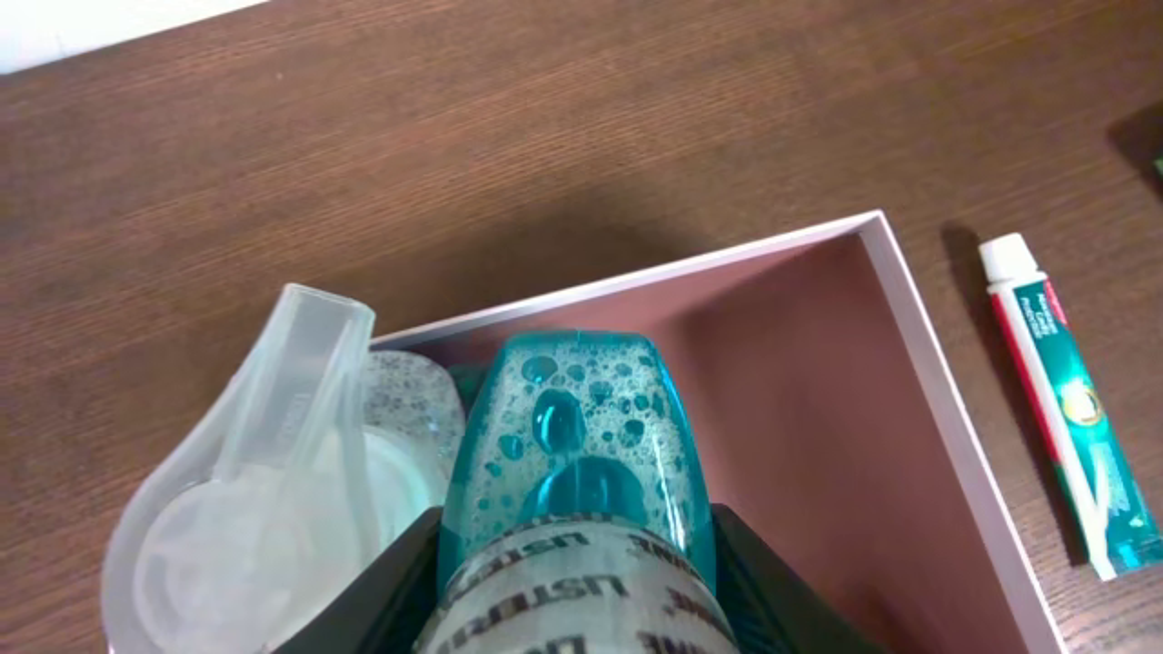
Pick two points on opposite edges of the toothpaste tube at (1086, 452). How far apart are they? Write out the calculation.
True size: about 14.4 cm
Opposite edges: (1001, 238), (1133, 568)
Size in the image = sqrt((1133 - 1001)^2 + (568 - 238)^2) = 355 px
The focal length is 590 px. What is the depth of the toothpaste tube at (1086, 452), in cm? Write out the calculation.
Distance = focal length * true size / size in the image = 590 * 14.4 / 355 = 23.9 cm
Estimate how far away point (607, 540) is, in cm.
7.1
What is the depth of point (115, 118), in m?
0.273
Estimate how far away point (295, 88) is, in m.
0.281
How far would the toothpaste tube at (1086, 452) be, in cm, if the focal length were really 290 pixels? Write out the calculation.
Distance = focal length * true size / size in the image = 290 * 14.4 / 355 = 11.8 cm
